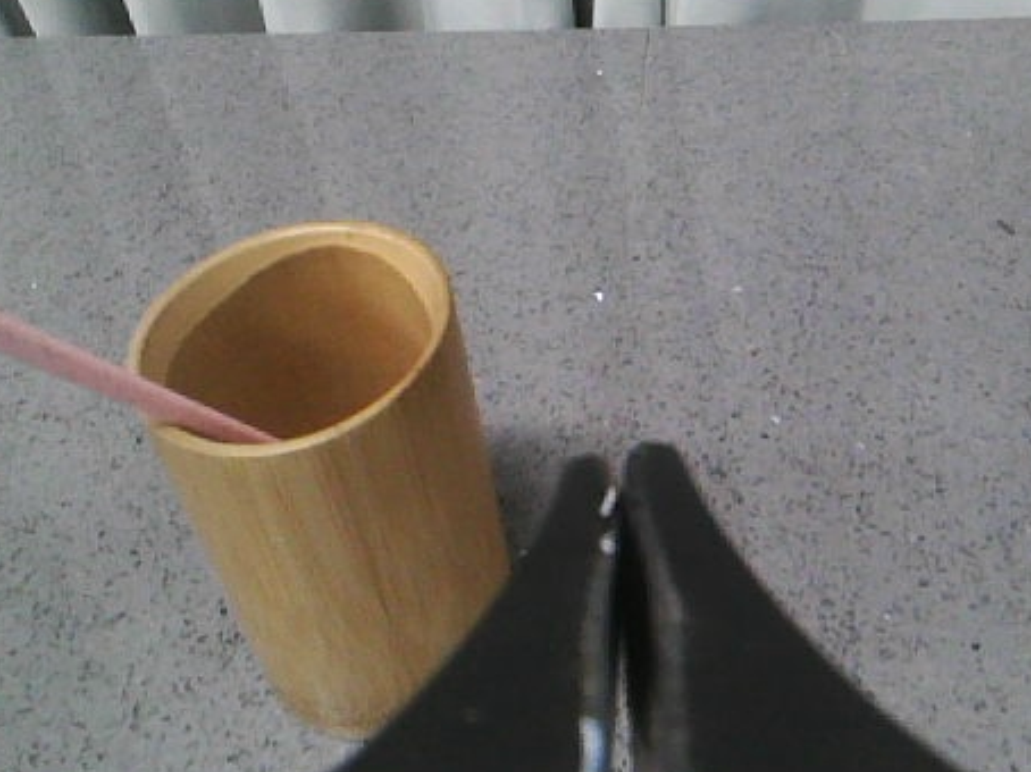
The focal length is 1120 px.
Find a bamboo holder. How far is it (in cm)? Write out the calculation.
Pixel: (330, 473)
Edge pixels: (191, 519), (482, 438)
Size in the image = sqrt((482 - 191)**2 + (519 - 438)**2) = 302 px
Real size ~ 7.3 cm
Distance = focal length * real size / size in the image = 1120 * 7.3 / 302 = 27.1 cm
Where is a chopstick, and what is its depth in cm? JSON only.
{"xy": [64, 357], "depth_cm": 22.6}
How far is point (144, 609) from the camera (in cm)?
36.6
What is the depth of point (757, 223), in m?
0.504
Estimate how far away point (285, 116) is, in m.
0.598
